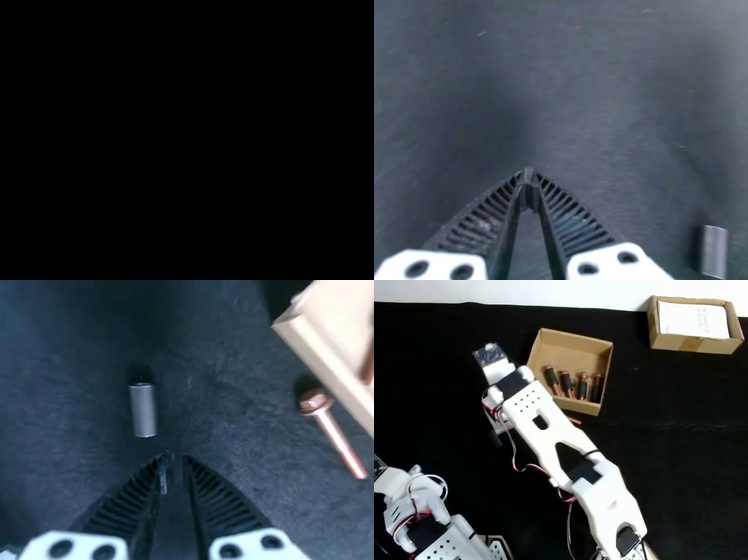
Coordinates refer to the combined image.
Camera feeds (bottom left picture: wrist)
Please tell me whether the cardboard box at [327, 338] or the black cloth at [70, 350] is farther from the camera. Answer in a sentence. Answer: The black cloth is more distant.
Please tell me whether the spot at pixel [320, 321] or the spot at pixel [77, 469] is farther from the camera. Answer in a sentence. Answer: The spot at pixel [77, 469] is more distant.
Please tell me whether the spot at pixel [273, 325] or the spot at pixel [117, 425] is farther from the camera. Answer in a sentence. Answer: The spot at pixel [117, 425] is more distant.
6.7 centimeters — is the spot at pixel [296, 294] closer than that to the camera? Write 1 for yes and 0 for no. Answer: 0
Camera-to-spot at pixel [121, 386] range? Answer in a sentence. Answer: The camera is 18.8 centimeters from the spot at pixel [121, 386].
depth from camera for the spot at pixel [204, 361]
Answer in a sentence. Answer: The spot at pixel [204, 361] sits about 17.9 centimeters away.
